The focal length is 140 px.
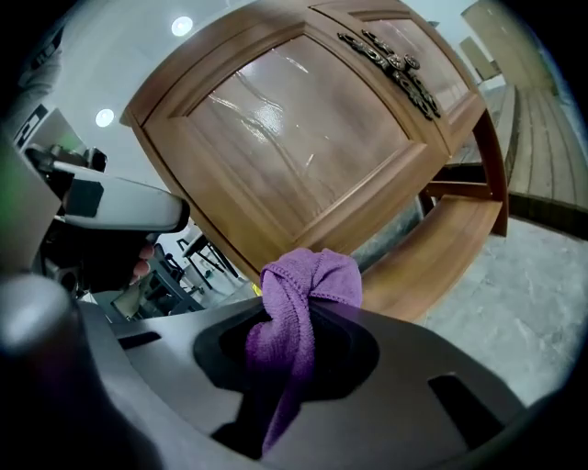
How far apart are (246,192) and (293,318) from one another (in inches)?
4.35

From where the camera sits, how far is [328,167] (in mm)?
121

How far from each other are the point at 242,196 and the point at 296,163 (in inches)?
2.32

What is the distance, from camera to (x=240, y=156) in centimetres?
11.7

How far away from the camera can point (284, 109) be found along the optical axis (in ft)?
0.349

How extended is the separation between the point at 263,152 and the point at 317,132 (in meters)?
0.054

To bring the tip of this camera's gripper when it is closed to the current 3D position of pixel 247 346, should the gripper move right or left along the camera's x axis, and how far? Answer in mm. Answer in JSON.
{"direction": "left", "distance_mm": 18}

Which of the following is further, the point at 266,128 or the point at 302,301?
the point at 266,128

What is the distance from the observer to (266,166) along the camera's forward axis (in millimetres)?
121

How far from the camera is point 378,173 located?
0.389 ft

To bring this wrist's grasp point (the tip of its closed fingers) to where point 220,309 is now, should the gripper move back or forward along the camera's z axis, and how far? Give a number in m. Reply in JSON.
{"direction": "back", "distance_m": 0.039}

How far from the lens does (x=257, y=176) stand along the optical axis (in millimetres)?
123

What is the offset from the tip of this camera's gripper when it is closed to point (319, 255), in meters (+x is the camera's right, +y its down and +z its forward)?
(0.029, -0.033, 0.001)

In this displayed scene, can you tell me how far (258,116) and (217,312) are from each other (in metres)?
0.160

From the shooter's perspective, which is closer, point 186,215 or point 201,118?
point 186,215

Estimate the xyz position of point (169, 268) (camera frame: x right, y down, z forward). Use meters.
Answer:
(-1.594, 0.502, 1.429)

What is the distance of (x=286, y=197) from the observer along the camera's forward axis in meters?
0.128

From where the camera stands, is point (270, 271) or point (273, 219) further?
point (273, 219)

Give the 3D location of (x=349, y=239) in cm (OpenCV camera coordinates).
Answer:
(5.7, 0.9, 13.0)

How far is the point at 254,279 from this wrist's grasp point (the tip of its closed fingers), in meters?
0.046

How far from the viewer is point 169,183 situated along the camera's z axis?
113 millimetres

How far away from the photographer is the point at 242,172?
121 millimetres

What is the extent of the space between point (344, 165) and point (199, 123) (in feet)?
0.506

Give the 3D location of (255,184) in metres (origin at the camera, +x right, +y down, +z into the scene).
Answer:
(-0.034, -0.043, 0.125)

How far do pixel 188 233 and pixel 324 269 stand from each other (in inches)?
67.27
